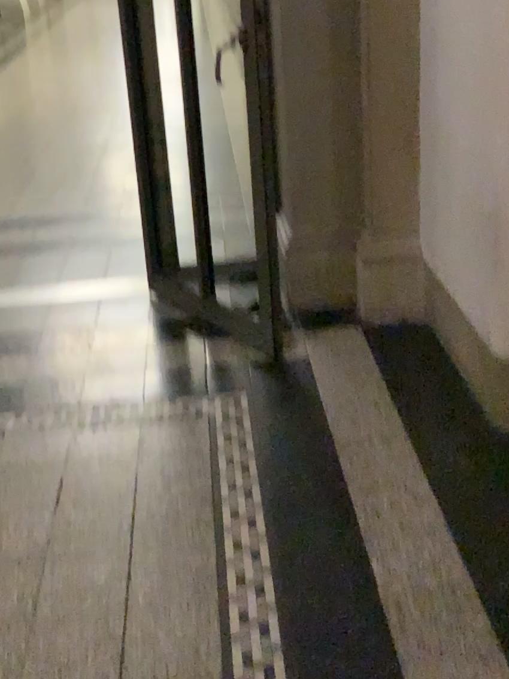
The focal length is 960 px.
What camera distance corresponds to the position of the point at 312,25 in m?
3.17

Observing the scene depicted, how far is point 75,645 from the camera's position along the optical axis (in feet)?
6.52

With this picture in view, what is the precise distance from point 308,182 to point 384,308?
0.54 m

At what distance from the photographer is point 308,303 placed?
11.4ft

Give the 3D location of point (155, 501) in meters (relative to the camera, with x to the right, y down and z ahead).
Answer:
(-0.25, 0.40, 2.44)

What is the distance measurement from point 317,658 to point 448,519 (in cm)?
54

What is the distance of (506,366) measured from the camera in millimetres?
2705

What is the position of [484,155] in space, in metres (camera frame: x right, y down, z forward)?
(0.59, -0.47, 2.47)

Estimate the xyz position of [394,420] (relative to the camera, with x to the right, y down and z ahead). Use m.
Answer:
(0.38, 0.22, 2.72)

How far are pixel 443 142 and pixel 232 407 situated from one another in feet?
3.35

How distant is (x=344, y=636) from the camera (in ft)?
6.47

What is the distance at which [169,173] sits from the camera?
3.47m

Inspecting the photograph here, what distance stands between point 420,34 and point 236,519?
1.61 metres

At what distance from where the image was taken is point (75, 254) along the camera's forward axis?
160 inches

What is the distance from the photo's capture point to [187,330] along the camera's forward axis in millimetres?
3317

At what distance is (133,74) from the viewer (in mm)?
3543
